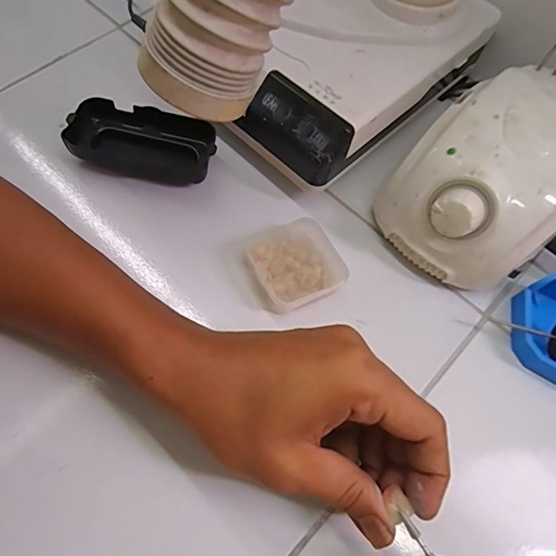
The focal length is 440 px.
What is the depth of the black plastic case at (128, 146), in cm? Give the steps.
Edges: (66, 122), (215, 154)
Real span ≈ 11.8 cm
Span in pixels = √((215 - 66)² + (154 - 122)²) = 152 px
Depth = focal length × real span / span in pixels = 440 × 11.8 / 152 = 34.2 cm
